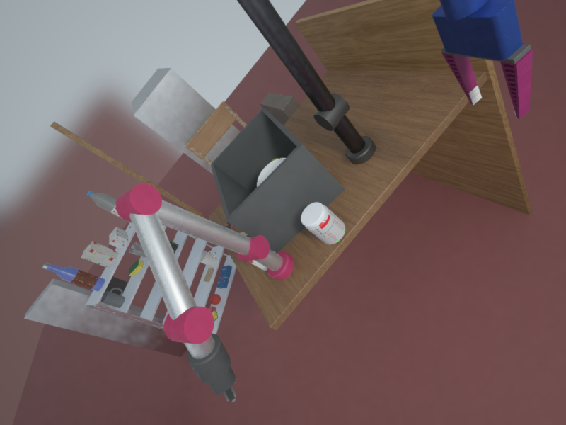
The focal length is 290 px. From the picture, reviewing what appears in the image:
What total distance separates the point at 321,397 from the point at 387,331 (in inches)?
17.78

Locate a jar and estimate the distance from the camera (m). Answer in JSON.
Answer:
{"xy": [322, 223], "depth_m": 0.755}

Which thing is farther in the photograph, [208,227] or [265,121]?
[265,121]

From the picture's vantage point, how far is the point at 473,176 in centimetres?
128.4

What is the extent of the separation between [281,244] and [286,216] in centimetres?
10.6

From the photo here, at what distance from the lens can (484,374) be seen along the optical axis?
1.068m

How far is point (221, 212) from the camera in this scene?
136.4 centimetres

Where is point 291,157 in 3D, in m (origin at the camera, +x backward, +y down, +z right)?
(-0.784, -0.147, 0.022)

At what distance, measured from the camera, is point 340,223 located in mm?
802

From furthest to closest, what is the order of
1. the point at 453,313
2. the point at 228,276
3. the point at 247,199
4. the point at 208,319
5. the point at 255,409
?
the point at 228,276 > the point at 255,409 > the point at 453,313 > the point at 247,199 > the point at 208,319

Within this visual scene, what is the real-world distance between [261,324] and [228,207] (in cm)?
125.8

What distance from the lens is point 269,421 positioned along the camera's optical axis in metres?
1.518

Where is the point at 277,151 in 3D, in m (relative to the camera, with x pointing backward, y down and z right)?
(-1.191, -0.247, -0.022)

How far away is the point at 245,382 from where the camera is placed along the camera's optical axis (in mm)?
1748

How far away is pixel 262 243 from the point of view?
0.806 m

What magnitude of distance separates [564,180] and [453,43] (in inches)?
50.09

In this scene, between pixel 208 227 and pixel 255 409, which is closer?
pixel 208 227

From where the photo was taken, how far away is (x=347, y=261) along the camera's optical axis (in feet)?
5.636
